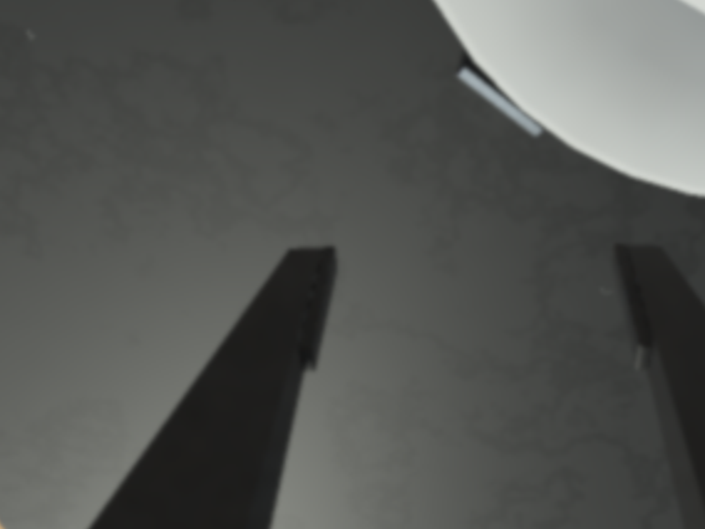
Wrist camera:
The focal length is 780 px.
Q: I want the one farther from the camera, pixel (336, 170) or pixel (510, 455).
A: pixel (510, 455)
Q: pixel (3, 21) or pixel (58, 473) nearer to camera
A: pixel (3, 21)
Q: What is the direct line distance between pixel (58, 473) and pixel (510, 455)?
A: 0.195m
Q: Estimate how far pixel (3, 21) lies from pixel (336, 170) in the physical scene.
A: 0.107m
